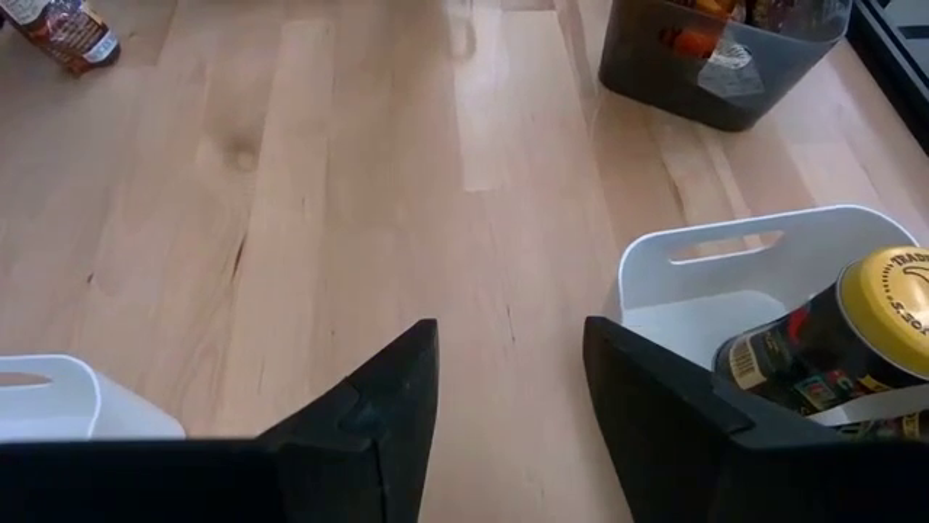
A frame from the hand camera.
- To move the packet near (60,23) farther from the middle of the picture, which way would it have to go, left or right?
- left
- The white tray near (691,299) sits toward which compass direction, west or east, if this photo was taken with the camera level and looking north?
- east
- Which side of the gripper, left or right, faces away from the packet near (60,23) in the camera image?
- right
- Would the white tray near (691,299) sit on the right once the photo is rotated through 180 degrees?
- no
